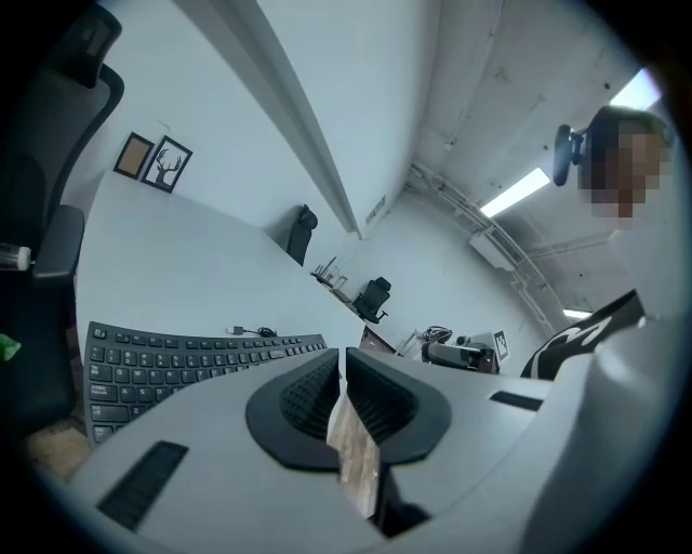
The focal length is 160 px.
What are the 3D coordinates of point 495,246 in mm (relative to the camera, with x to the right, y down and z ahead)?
(2764, -506, 2330)

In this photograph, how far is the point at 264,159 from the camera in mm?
765

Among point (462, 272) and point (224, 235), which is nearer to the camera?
point (224, 235)

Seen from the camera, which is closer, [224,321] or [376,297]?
[224,321]

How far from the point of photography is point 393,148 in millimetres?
1586

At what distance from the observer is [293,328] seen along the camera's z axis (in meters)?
0.43

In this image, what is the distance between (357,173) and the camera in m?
1.41

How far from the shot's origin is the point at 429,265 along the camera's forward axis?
10.211 feet

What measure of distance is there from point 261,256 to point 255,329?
0.46 meters

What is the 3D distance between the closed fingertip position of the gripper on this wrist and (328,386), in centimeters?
3.2

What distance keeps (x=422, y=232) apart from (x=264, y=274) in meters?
3.38

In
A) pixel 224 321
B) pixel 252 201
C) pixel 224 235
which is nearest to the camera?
pixel 224 321

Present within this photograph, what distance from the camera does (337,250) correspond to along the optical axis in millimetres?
2884

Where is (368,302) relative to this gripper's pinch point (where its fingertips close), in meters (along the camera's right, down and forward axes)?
(0.446, 0.492, 2.949)

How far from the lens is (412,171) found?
2.66 meters

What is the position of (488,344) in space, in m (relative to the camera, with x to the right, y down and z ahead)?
(0.255, 0.126, 0.220)

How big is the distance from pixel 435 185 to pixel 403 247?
53.32 inches

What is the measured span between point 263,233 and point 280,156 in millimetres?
534

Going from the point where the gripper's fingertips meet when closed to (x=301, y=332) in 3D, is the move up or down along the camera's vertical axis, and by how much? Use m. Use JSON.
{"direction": "down", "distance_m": 0.111}

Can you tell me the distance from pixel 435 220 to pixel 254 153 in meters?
3.51

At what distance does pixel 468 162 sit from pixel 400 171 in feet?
3.48

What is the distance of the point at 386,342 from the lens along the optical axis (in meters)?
3.08

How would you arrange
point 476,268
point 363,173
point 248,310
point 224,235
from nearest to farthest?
point 248,310, point 224,235, point 363,173, point 476,268

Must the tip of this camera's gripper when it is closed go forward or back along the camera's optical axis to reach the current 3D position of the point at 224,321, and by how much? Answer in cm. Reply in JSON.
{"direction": "forward", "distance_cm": 15.8}

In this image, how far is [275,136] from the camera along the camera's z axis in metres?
0.70

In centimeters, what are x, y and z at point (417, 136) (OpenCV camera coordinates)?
(108.3, -202.0, 186.4)

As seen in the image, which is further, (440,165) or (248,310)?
(440,165)
